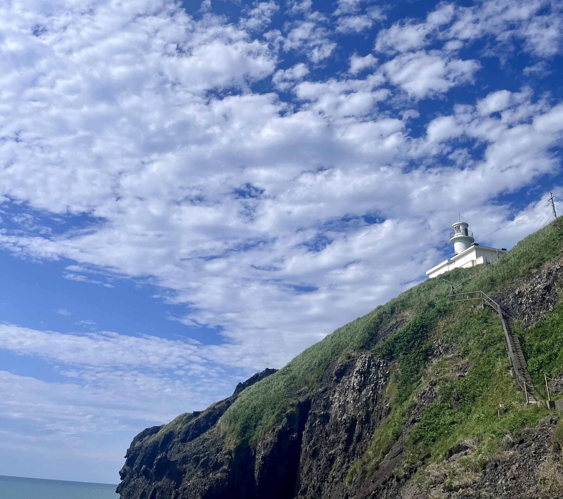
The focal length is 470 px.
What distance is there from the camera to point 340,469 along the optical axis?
95.8 feet

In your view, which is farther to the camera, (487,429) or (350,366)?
(350,366)

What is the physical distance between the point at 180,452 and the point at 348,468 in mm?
22888

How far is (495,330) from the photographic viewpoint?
91.2 feet

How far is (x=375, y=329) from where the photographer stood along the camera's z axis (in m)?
40.2

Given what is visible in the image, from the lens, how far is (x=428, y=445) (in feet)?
74.9

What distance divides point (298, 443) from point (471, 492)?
2136 centimetres

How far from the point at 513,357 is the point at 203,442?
101ft

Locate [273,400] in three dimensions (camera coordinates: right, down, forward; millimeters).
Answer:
(-664, 13253, 41062)

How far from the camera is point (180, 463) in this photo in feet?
142

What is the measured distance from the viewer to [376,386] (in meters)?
32.0

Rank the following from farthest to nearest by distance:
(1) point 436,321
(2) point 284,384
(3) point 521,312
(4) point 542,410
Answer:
(2) point 284,384 → (1) point 436,321 → (3) point 521,312 → (4) point 542,410

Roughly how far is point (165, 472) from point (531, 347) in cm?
3488

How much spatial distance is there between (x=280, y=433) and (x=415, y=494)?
18502mm

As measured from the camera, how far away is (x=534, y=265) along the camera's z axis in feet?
102

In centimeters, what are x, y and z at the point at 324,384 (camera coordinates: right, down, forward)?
(349, 1094, 3788)

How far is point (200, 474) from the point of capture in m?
38.9

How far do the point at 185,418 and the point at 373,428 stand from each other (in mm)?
31259

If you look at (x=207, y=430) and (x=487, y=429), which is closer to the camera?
(x=487, y=429)

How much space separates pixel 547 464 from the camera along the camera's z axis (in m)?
13.4

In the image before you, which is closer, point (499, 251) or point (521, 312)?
point (521, 312)

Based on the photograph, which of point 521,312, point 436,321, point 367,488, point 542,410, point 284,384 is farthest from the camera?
point 284,384

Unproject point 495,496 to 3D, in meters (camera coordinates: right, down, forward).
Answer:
(6.62, 7.66, 14.48)
